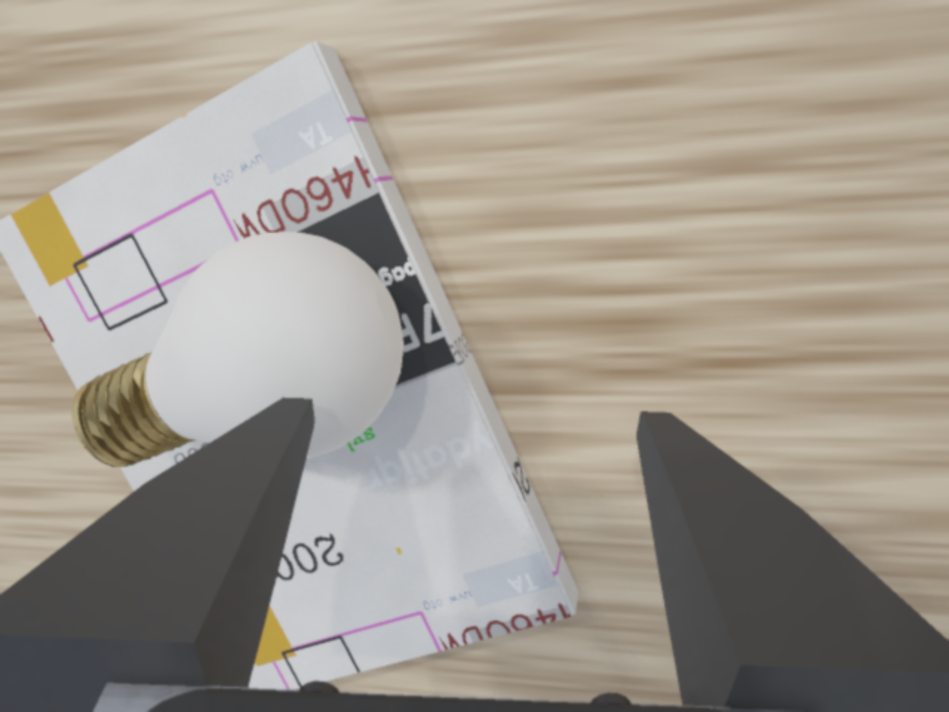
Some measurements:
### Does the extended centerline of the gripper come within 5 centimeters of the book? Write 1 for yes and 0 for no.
0

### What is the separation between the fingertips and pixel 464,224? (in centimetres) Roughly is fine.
7 centimeters

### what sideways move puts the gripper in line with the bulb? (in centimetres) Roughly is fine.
5 centimeters to the left

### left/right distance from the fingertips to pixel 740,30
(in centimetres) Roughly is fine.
6 centimeters to the right

